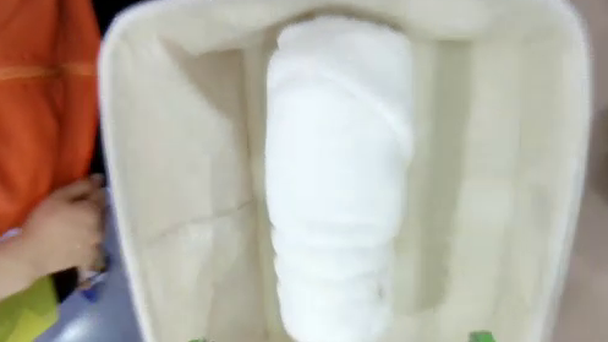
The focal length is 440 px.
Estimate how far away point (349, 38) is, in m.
0.211
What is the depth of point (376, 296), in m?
0.283
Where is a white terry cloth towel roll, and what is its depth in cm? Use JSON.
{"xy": [339, 150], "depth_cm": 23.0}
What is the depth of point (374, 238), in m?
0.258
